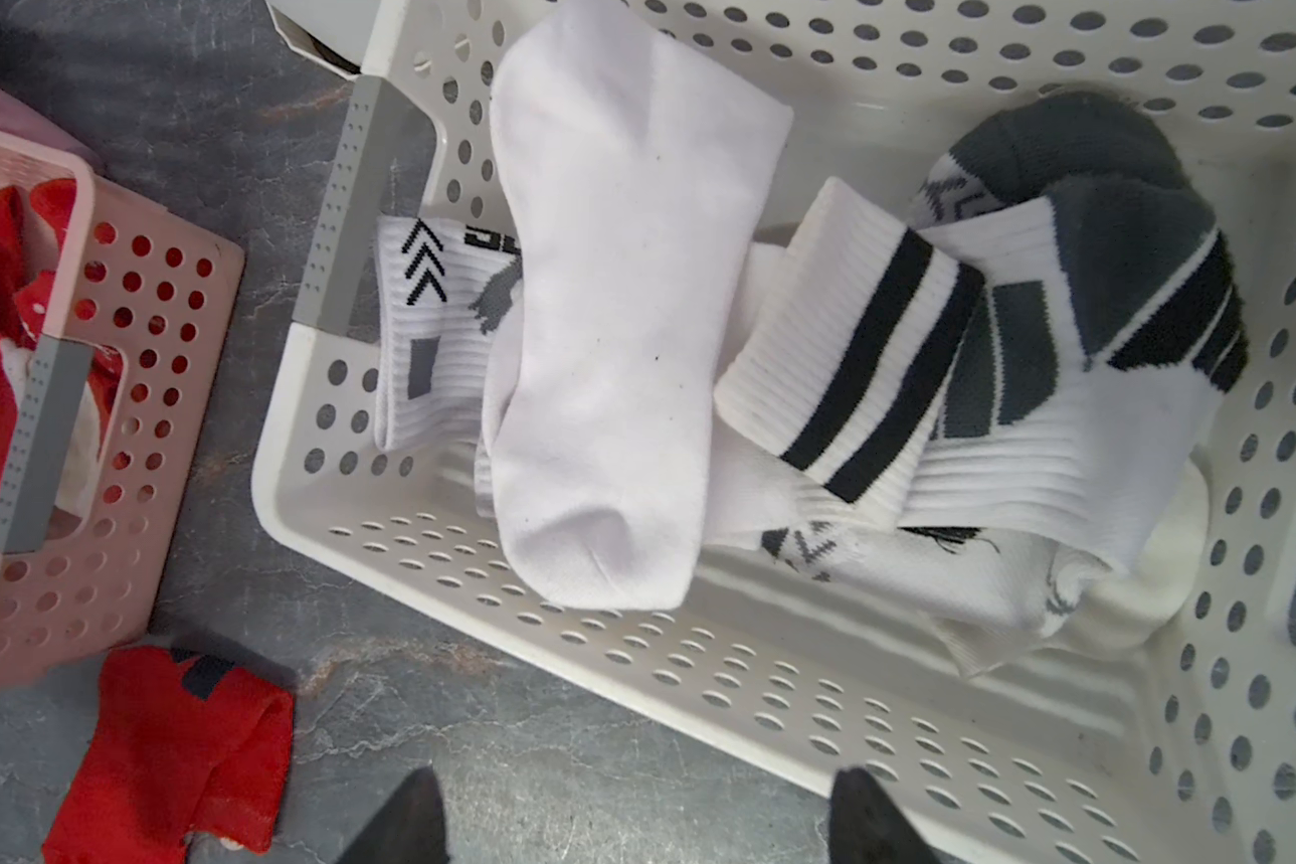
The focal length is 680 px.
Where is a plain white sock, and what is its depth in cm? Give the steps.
Pixel: (636, 141)
Edges: (538, 592), (657, 32)
Apparent size = √((657 − 538)² + (592 − 32)²) = 573 px
Real size ≈ 16.0 cm
Distance = focal length × real size ÷ apparent size = 680 × 16.0 ÷ 573 = 19.0 cm
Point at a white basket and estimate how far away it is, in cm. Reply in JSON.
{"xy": [1185, 787], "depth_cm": 18.0}
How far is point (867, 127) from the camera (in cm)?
24.7
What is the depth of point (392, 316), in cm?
23.5
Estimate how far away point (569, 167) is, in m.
0.200
